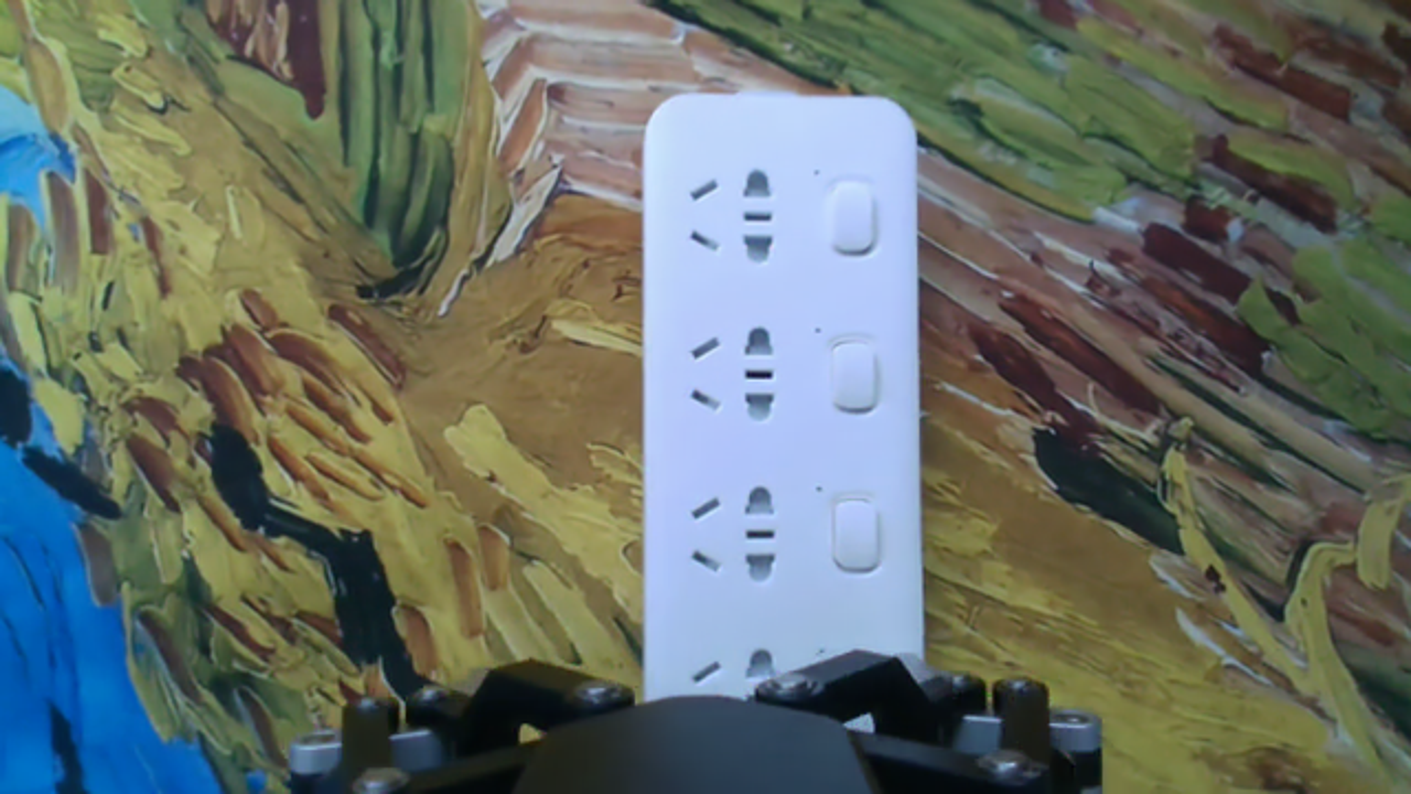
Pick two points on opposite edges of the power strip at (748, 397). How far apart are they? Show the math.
Actual span ~ 7.2 cm
Opposite edges: (644, 397), (918, 397)
Span in pixels = 918 - 644 = 274 px
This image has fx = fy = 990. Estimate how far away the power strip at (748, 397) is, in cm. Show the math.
Depth = focal length * actual span / span in pixels = 990 * 7.2 / 274 = 26.0 cm
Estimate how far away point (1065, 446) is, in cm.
29.6
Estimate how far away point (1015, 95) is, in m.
0.297
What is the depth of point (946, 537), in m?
0.292
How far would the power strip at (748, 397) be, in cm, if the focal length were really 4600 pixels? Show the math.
Depth = focal length * actual span / span in pixels = 4600 * 7.2 / 274 = 120.9 cm
